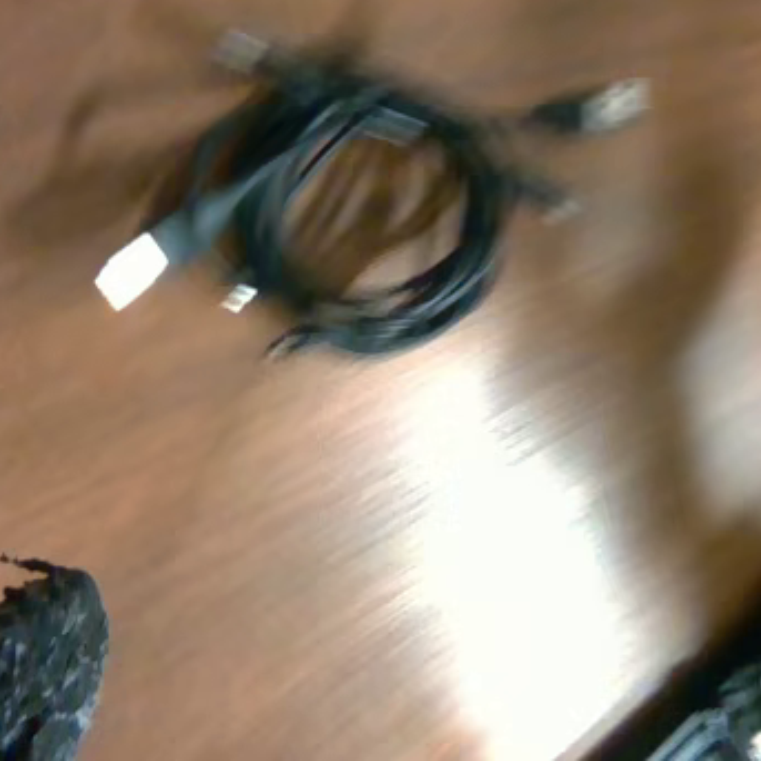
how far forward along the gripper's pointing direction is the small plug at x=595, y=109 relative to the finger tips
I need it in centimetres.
About 25.9 centimetres.

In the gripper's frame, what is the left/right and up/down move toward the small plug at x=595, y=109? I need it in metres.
Right: 0.059 metres, up: 0.033 metres.

